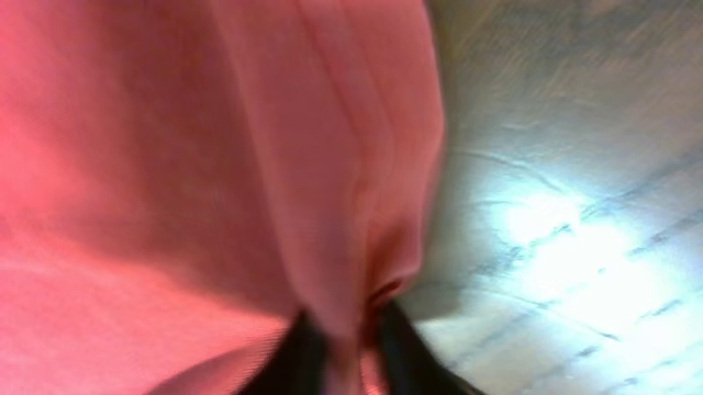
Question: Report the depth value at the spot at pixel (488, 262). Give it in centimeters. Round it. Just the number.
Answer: 9

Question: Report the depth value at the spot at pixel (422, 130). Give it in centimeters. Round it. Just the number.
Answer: 8

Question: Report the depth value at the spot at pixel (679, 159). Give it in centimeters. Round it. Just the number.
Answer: 7

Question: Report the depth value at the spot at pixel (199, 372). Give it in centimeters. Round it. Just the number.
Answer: 11

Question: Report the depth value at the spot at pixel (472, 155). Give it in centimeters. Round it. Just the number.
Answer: 8

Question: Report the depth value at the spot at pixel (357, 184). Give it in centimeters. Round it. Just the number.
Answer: 8

